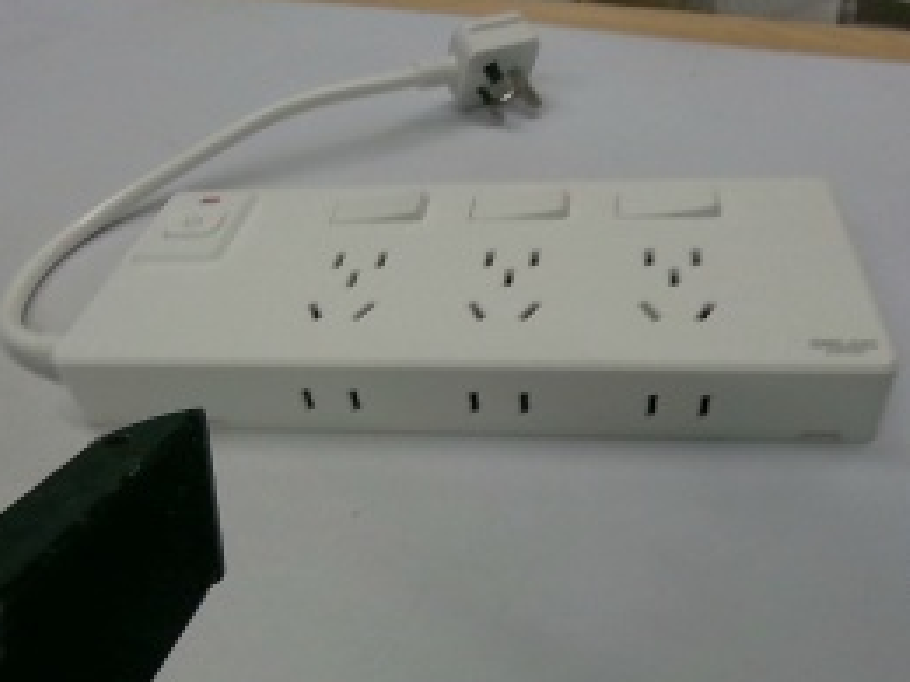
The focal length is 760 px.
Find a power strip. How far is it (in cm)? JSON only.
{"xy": [631, 306], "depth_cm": 19.5}
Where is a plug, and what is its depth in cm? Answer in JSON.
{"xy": [491, 47], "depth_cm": 31.3}
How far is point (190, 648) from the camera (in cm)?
16.2
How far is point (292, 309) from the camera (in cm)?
20.6
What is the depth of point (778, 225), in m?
0.215
